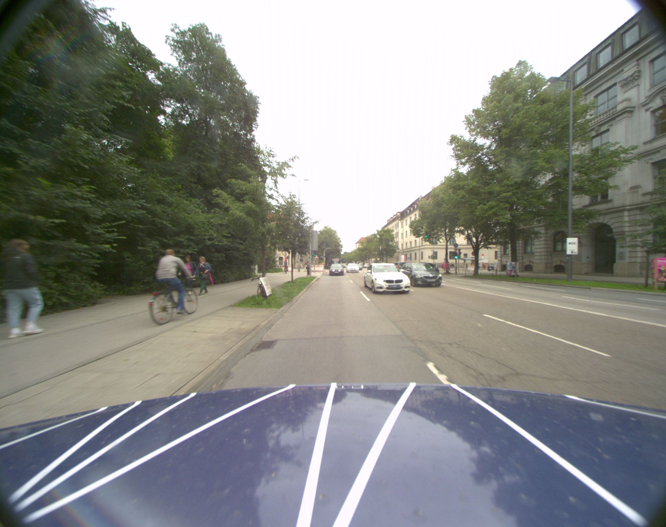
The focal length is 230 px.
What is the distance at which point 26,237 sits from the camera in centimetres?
575

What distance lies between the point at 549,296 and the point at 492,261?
59.6 meters

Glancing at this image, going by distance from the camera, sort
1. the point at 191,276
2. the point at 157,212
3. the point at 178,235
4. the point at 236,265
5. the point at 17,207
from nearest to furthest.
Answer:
the point at 17,207
the point at 191,276
the point at 157,212
the point at 178,235
the point at 236,265

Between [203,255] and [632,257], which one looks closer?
[203,255]

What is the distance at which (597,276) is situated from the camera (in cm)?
2262

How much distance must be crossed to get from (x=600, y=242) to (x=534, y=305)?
23256 mm

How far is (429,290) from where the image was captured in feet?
46.8

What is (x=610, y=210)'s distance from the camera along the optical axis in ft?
69.4

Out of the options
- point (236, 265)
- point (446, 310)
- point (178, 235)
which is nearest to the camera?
point (446, 310)

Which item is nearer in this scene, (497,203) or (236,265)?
(236,265)

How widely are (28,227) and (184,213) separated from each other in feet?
24.1

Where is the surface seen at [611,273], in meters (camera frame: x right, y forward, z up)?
(26.37, 22.28, -0.70)

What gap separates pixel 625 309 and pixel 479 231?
62.1 feet

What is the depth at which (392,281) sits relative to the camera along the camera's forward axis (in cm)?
1210

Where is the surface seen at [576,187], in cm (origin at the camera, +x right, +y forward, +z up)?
(1812, 1753, 583)

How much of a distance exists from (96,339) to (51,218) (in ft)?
13.1

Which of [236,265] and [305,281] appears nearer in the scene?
[236,265]

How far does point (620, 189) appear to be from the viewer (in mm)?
20366

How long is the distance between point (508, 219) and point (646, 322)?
1418 cm

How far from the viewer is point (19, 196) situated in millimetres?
5564

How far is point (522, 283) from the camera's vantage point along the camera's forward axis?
65.9ft

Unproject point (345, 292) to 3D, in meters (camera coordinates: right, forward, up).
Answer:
(0.69, 14.36, -1.61)

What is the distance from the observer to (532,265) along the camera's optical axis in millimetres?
30443
